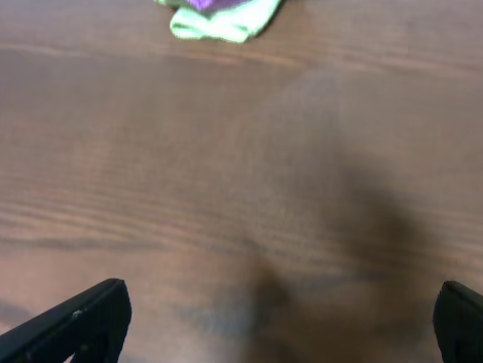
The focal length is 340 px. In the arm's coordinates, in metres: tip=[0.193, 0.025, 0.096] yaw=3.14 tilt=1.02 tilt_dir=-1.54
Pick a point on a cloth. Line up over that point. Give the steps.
Cloth: pixel (233, 24)
Spot straight below the gripper: (285, 342)
Offset right in the image ≈ -0.048 m
Offset up in the image ≈ 0.274 m
Image right, in the arm's axes = (cos(yaw), sin(yaw)) = (cos(3.14), sin(3.14)) = (-1.000, 0.002)
Image up, in the arm's axes = (-sin(yaw), cos(yaw)) = (-0.002, -1.000)
Move = offset right · image right + offset up · image up = -0.048 · (-1.000, 0.002) + 0.274 · (-0.002, -1.000) = (0.047, -0.274) m
Goal = tip + move = (0.193, 0.025) + (0.047, -0.274) = (0.240, -0.249) m
Length of the move = √(0.047² + (-0.274)²) = 0.278 m
Lined up before the move (within 0.02 m)? 0.278 ≥ 0.02, so no
